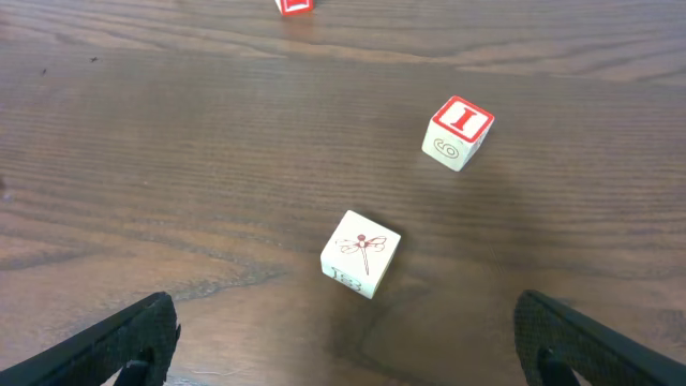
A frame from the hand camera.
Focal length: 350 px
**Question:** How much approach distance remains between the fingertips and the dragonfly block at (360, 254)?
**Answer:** roughly 7 cm

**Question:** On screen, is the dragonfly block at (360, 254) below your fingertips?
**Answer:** no

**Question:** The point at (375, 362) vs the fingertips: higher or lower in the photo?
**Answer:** lower

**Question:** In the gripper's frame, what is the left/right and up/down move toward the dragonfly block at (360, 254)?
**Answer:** 1 cm right, then 3 cm down

